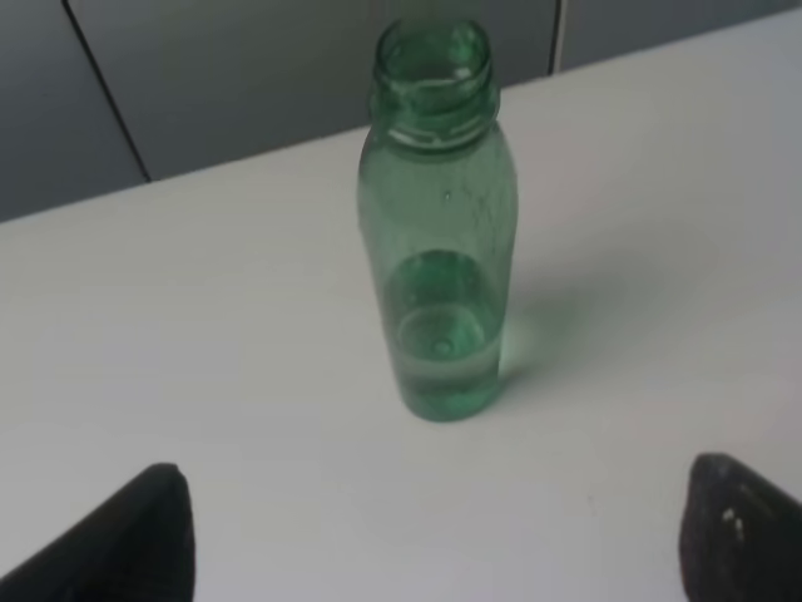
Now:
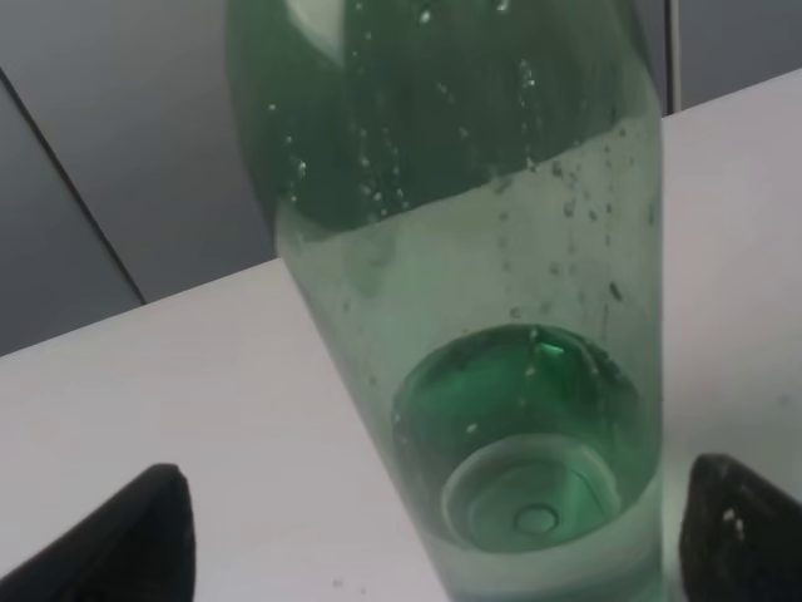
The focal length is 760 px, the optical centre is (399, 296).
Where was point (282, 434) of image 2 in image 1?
[288, 280]
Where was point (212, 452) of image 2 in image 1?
[244, 286]
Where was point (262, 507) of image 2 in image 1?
[280, 322]
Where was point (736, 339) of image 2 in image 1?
[556, 252]
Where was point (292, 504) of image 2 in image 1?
[299, 323]
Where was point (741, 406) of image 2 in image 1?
[550, 291]
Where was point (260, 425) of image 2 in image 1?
[273, 273]
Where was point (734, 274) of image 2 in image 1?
[565, 210]
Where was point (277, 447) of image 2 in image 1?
[286, 287]
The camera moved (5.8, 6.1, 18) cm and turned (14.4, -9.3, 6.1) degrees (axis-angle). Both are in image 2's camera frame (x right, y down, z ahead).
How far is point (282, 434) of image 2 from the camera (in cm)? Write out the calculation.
Match in image 1: (288, 280)
Lens distortion: small
Corrected for the turn = (288, 280) rotated by (-14.4, 9.3, -6.1) degrees = (420, 479)
Disparity in x = 420 - 282 = 138 px
Pixels from centre = 420 - 399 = 21 px
Depth = (focal length * move right - pixels from centre * move ahead) / disparity = (760 * 5.8 - 21 * 18) / 138 = (4408 - 378) / 138 = 4030 / 138 = 29.2 cm
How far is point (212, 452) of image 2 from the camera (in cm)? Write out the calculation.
Match in image 1: (244, 286)
Lens distortion: small
Corrected for the turn = (244, 286) rotated by (-14.4, 9.3, -6.1) degrees = (377, 489)
Disparity in x = 377 - 212 = 165 px
Pixels from centre = 377 - 399 = -22 px
Depth = (focal length * move right - pixels from centre * move ahead) / disparity = (760 * 5.8 - (-22) * 18) / 165 = (4408 - (-396)) / 165 = 4804 / 165 = 29.1 cm
